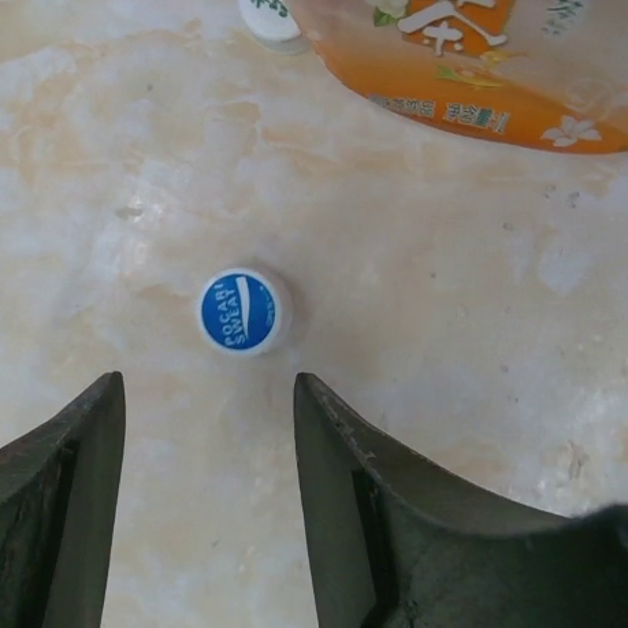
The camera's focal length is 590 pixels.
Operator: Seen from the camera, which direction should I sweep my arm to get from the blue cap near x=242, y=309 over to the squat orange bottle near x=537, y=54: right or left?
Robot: right
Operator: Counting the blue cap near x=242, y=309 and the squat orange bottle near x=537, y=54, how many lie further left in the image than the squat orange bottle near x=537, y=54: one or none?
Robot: one
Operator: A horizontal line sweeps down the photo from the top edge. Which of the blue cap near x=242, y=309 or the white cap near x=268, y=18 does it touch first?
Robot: the white cap
